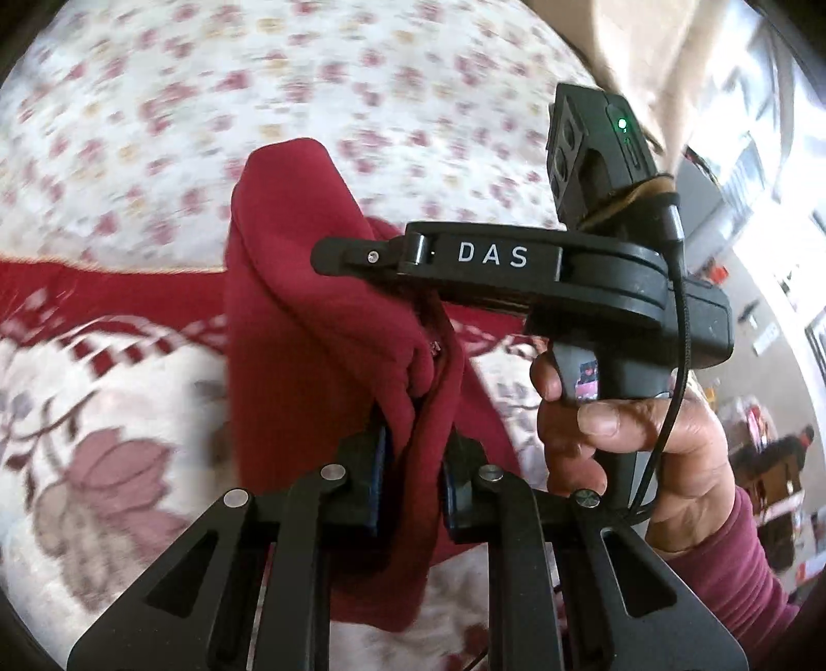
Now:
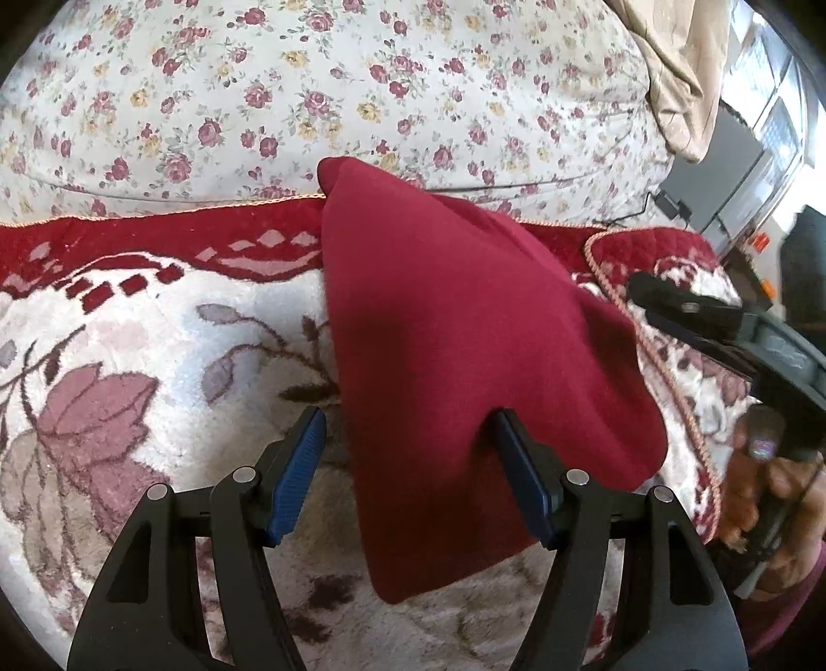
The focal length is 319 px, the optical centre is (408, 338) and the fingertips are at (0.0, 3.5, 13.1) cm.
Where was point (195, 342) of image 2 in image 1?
[195, 415]
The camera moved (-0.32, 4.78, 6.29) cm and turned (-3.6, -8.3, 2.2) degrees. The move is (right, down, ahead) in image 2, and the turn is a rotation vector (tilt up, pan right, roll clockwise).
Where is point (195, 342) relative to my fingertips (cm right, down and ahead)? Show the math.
Same point in image 1: (195, 415)
Lens distortion: too large to triangulate
Depth ≈ 15.4 cm
Right of the camera ≈ -12.3 cm
Down from the camera ≈ 0.2 cm
From the fingertips = (right, down, depth) - fingertips = (-12.3, 0.2, 15.4) - (0.0, 3.5, 13.1) = (-12.3, -3.3, 2.3) cm
Would closing now pinch that exact spot? no
